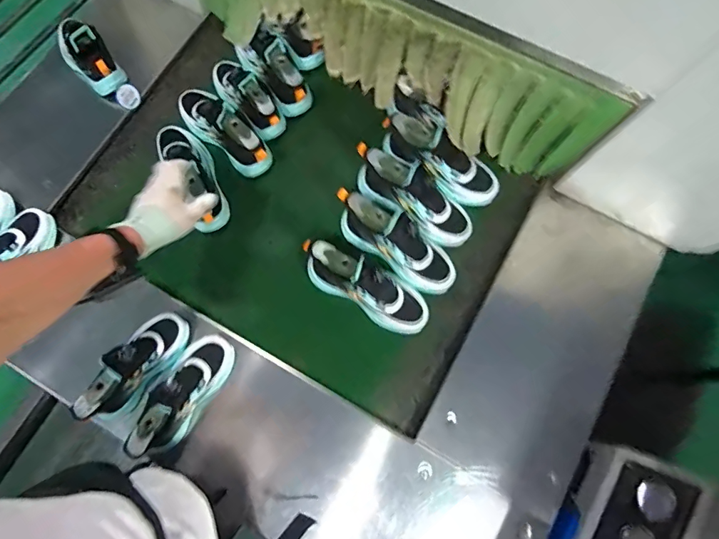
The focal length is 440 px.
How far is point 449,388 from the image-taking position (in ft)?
2.512

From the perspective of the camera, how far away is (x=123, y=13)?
918mm

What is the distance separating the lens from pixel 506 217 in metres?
0.855

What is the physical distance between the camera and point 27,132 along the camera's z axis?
0.793 metres

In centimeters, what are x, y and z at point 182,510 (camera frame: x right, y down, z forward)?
(-20.6, 27.9, 48.5)

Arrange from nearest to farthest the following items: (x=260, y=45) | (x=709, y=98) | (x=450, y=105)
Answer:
1. (x=709, y=98)
2. (x=450, y=105)
3. (x=260, y=45)

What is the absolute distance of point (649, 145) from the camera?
27.25 inches

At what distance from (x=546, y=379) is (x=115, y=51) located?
1108 millimetres

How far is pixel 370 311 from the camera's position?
2.484 ft

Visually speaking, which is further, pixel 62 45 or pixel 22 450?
pixel 22 450

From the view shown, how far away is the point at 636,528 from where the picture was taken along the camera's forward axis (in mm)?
758

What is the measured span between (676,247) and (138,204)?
903 mm

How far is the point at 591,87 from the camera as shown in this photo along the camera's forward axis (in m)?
0.663

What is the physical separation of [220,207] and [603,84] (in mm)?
624

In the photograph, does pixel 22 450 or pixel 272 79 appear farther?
pixel 22 450

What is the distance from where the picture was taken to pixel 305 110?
88.3 cm

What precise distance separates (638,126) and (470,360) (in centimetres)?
43.0

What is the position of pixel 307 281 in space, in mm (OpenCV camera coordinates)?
(-104, 24, 828)

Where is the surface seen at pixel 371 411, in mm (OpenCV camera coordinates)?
(18, 248, 769)

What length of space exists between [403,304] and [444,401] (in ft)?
0.583

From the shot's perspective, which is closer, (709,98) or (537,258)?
(709,98)

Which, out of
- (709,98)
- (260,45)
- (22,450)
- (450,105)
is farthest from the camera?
(22,450)

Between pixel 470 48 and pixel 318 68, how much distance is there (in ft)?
1.084
